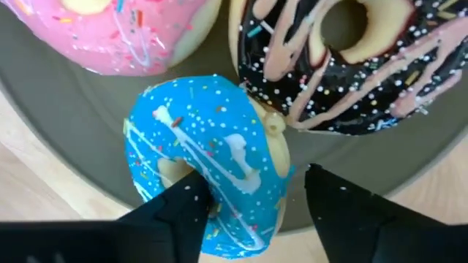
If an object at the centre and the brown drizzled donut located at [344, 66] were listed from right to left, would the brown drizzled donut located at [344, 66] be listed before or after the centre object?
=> before
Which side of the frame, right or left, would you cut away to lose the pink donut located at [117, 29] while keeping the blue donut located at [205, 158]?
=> left
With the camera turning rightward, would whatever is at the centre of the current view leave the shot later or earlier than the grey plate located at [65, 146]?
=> later
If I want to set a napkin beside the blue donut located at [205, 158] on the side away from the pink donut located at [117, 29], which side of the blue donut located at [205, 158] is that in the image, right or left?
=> right
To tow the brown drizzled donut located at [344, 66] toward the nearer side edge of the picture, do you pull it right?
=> yes
